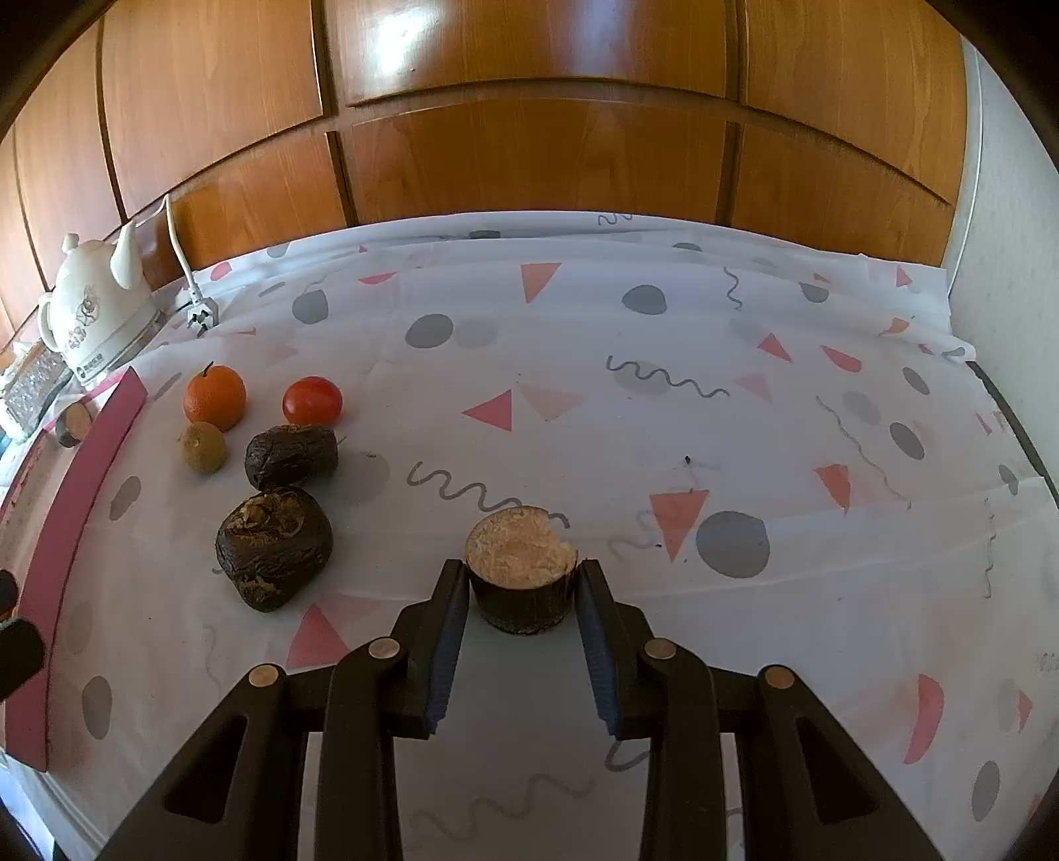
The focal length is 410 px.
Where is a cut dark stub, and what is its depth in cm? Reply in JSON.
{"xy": [520, 566], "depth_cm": 10.4}
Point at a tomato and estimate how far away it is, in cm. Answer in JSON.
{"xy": [314, 399], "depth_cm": 17.0}
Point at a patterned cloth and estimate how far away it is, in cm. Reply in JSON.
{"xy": [762, 428], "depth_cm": 17.0}
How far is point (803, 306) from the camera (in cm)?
21.9
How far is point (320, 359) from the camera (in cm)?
22.1
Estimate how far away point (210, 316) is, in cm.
27.9
